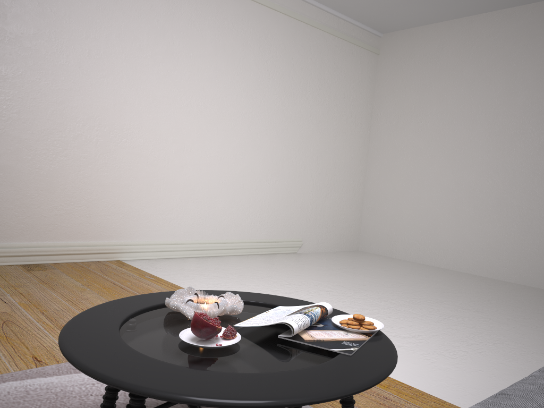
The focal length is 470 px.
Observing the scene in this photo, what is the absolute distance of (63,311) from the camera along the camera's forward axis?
9.21 feet

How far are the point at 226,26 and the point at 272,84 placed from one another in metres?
0.87

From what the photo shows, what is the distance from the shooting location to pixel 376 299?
3923 mm

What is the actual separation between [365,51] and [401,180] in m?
1.92

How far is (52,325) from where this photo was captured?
2.55 metres

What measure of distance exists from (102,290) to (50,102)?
1757 millimetres

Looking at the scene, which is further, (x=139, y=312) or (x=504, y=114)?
(x=504, y=114)

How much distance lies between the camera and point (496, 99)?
223 inches

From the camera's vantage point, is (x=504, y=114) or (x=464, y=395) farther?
(x=504, y=114)

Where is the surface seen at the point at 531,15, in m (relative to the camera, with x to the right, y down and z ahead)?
(2.76, -2.16, 5.39)

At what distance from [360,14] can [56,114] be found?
13.3ft

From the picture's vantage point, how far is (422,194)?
20.8ft

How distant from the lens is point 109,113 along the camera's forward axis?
14.3ft

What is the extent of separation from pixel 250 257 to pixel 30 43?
3042 mm

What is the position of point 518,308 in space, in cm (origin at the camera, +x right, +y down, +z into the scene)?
(198, 91, 408)

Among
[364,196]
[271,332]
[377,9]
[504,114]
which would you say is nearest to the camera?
[271,332]

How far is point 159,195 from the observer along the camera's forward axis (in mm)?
4766

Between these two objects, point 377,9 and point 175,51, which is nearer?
point 175,51

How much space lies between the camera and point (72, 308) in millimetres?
2874

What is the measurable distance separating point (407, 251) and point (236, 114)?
9.84 feet

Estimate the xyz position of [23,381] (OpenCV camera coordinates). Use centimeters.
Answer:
(-105, 70, 185)

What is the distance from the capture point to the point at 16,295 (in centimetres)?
306

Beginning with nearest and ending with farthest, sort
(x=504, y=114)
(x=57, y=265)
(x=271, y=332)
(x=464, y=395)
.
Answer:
1. (x=271, y=332)
2. (x=464, y=395)
3. (x=57, y=265)
4. (x=504, y=114)
